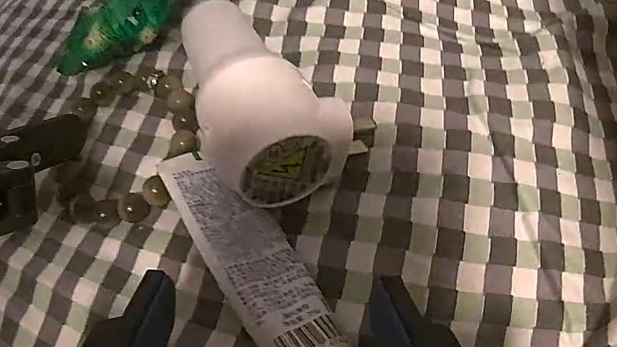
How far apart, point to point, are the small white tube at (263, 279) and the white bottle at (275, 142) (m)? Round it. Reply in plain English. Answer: ~0.04m
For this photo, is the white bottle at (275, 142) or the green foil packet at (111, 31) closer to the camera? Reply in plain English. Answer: Going with the white bottle.
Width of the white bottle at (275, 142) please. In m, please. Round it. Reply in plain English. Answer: My estimate is 0.04m.
